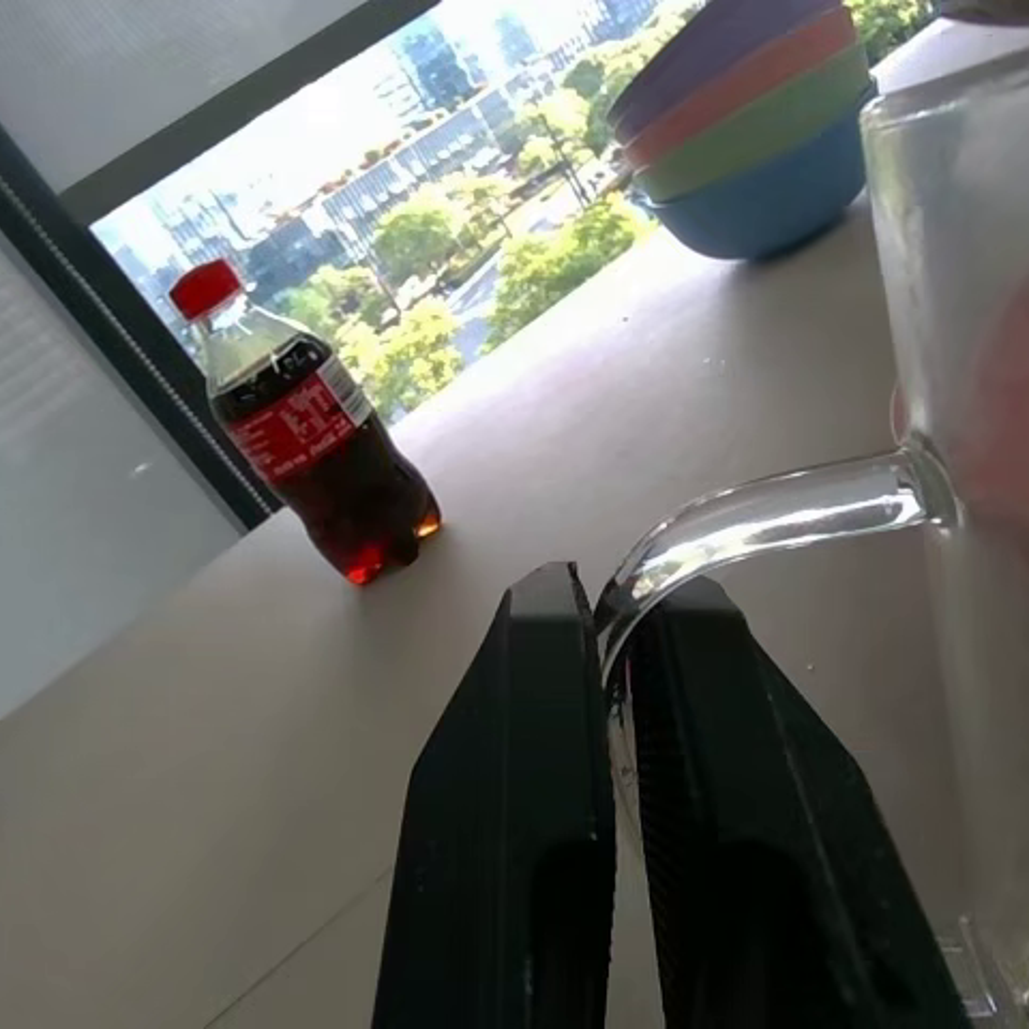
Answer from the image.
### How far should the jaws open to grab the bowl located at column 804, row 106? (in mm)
26 mm

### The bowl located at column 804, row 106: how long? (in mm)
117 mm

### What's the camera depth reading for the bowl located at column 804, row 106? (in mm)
386 mm

